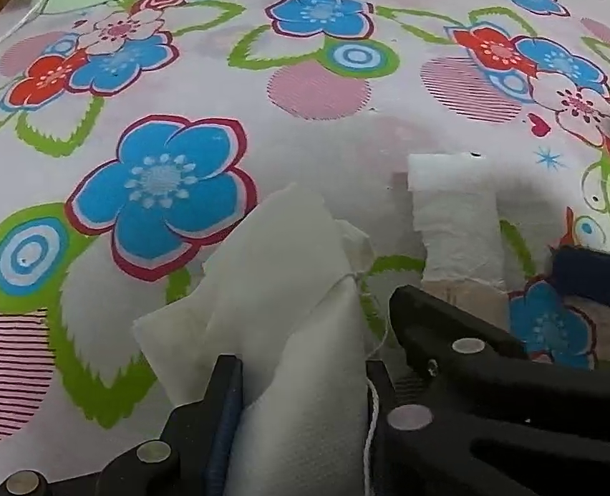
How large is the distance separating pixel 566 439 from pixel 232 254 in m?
0.09

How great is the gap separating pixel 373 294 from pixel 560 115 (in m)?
0.17

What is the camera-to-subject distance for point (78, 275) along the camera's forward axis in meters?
0.15

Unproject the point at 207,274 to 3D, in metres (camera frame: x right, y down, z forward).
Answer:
(-0.027, 0.007, 0.118)

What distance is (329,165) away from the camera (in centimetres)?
18.6

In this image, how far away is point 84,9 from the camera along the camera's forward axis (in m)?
0.31

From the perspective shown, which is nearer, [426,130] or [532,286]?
[532,286]

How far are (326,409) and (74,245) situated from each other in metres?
0.13

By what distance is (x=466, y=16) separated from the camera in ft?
0.94

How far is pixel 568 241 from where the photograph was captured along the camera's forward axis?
163mm

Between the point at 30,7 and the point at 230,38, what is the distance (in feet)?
0.88

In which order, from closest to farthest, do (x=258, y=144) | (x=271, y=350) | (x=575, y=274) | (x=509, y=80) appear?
(x=271, y=350)
(x=575, y=274)
(x=258, y=144)
(x=509, y=80)

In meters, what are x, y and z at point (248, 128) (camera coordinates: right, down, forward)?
(-0.027, -0.056, 0.201)

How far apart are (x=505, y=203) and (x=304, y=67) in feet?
0.43

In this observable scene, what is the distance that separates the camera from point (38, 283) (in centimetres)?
15.2

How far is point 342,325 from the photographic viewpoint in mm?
102

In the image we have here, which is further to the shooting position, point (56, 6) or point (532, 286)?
point (56, 6)

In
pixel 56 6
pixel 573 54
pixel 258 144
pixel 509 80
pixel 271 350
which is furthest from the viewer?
pixel 56 6

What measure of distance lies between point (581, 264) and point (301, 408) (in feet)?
0.39

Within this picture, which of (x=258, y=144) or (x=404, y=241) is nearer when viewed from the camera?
(x=404, y=241)

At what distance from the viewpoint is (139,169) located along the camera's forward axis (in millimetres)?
186

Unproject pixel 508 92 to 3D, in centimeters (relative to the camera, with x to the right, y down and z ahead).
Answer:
(11.8, -9.1, 22.5)

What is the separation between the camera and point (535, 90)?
0.23 metres
